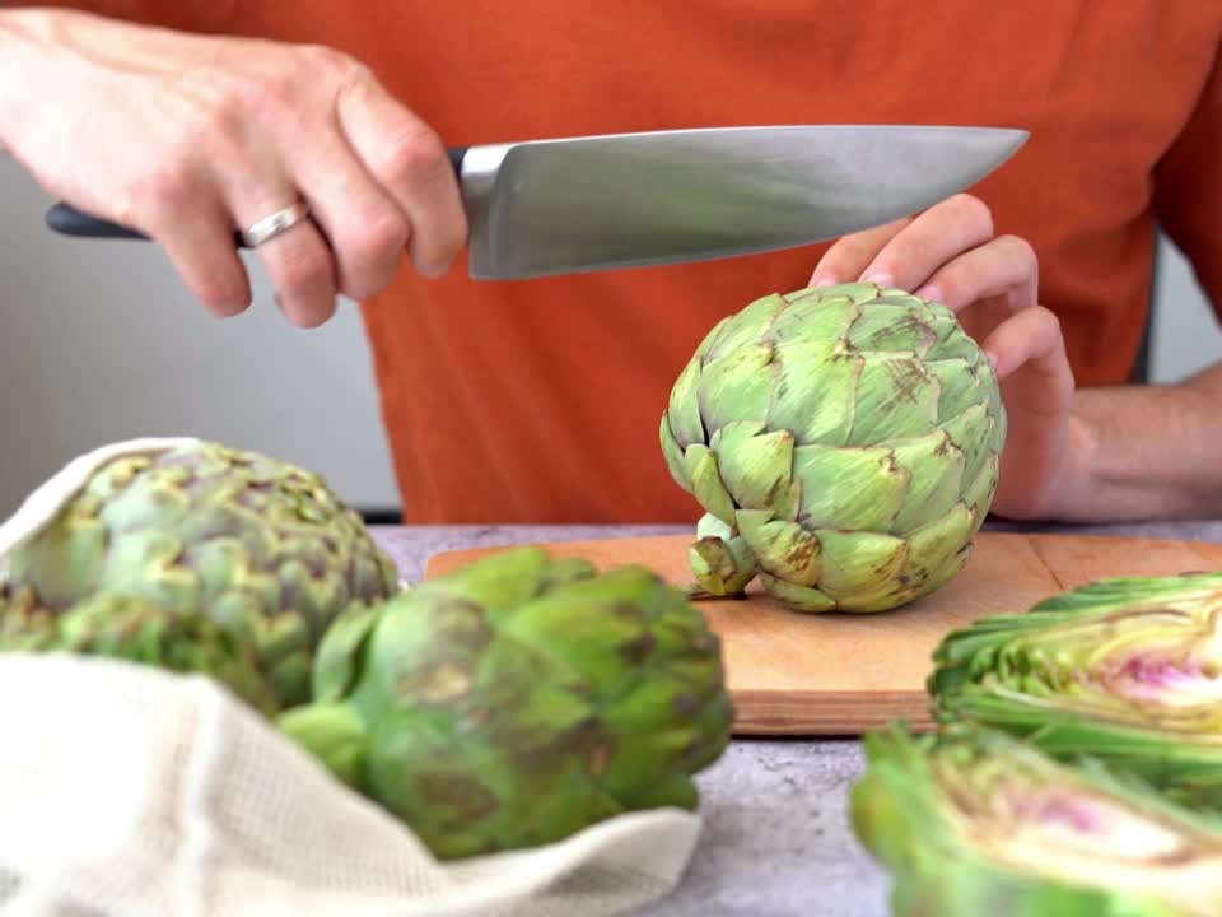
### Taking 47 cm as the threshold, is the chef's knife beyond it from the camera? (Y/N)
Y

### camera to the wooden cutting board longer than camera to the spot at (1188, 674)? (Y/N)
Y

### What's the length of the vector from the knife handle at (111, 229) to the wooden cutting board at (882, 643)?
28 cm

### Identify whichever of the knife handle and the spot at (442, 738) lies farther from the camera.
the knife handle

